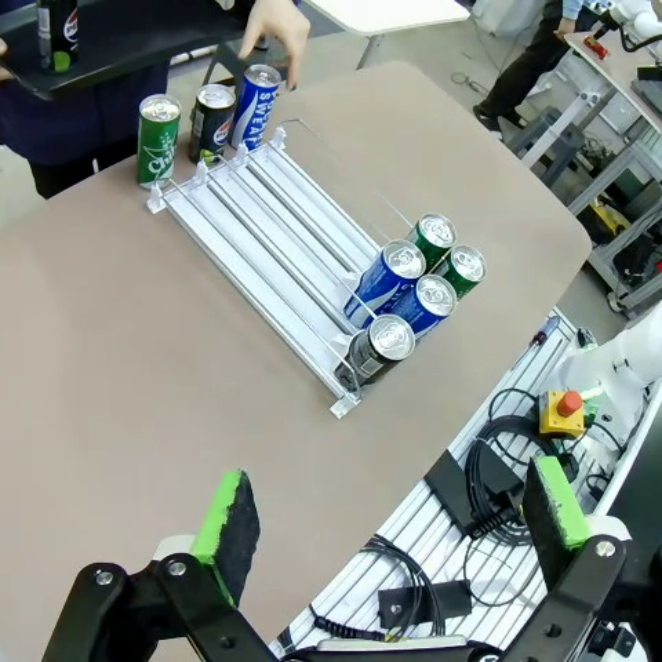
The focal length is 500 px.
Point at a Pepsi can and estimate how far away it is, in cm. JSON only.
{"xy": [430, 299], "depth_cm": 53.9}
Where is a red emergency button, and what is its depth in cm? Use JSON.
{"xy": [568, 406], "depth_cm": 80.4}
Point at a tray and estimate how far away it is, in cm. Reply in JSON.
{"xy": [127, 35], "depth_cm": 55.2}
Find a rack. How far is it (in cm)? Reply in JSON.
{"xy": [284, 242], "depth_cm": 66.7}
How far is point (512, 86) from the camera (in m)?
2.34
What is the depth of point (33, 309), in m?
0.51
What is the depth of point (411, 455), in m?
0.61
